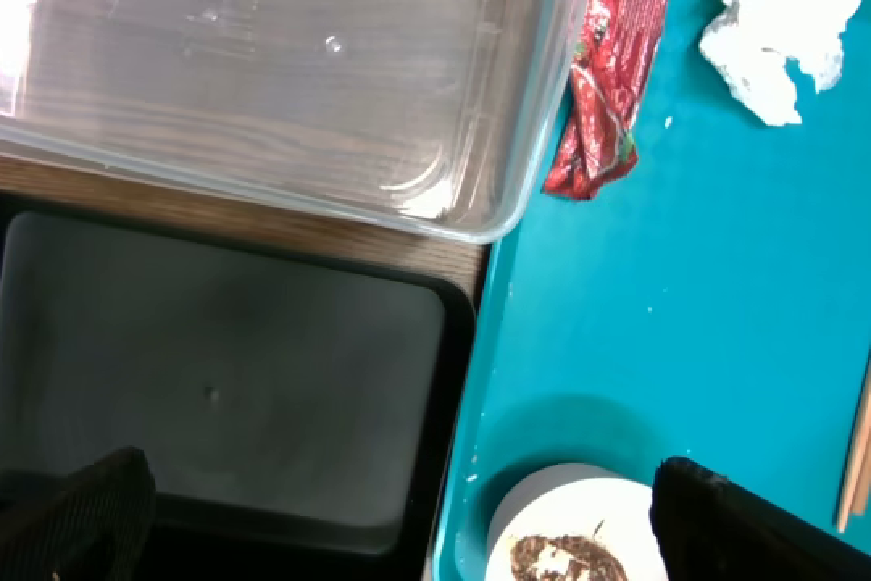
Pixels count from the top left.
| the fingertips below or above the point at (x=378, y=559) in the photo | Above |
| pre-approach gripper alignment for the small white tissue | Right by 18.9 cm; up by 7.5 cm |
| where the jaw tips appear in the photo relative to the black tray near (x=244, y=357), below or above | Below |
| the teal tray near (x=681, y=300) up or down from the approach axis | Down |
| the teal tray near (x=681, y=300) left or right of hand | Right |
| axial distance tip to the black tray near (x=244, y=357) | 18.6 cm |
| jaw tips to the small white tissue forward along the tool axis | 23.1 cm |
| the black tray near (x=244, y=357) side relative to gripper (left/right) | Left |
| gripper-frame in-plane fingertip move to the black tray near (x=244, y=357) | Left by 9.3 cm; down by 9.6 cm |
